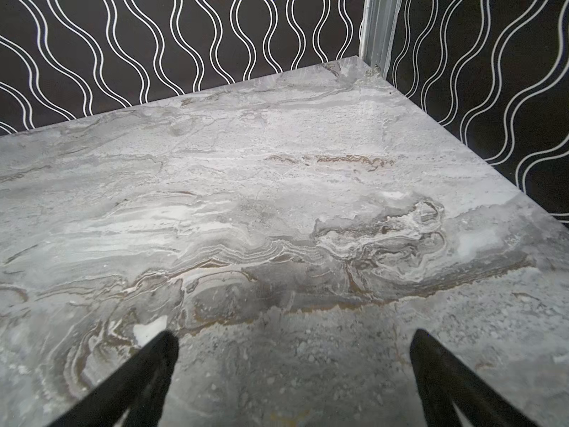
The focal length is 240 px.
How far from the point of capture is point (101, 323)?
0.162 meters

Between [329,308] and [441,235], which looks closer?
[329,308]

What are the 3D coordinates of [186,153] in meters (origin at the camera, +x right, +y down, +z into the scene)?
(-0.108, -0.062, 0.268)

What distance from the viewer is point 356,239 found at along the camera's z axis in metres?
0.178

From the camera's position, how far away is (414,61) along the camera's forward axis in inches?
12.35

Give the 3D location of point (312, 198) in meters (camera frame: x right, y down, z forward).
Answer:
(0.024, -0.013, 0.207)

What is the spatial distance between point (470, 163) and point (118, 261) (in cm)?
31.5

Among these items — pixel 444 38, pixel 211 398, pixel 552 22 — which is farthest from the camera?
pixel 444 38

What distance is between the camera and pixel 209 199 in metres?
0.221

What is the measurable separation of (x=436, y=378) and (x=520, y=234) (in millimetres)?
153

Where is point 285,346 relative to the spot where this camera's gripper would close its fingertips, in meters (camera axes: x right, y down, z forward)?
(-0.004, 0.024, 0.045)

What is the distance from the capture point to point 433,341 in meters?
0.082

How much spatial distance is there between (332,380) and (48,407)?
0.155 m

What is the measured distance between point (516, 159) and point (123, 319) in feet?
1.113

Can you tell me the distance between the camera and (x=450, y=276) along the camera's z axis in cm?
15.3

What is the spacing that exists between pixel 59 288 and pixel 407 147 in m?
0.316

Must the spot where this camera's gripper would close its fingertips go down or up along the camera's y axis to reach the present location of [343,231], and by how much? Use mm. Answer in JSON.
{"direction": "up", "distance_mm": 36}

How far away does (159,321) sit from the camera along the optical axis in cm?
15.9

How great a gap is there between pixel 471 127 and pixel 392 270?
195 mm

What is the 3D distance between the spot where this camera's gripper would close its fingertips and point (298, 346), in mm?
50

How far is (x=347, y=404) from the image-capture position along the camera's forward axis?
0.400 feet

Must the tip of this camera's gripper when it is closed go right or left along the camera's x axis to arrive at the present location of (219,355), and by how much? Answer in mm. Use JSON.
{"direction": "left", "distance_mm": 42}

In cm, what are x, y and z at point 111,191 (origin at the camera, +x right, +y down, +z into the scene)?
(-17.0, -2.0, 24.2)

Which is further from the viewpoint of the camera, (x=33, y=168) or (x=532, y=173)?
(x=33, y=168)

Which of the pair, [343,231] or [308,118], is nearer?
[343,231]

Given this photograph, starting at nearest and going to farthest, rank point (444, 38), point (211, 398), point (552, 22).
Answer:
1. point (211, 398)
2. point (552, 22)
3. point (444, 38)

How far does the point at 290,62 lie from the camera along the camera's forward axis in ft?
1.329
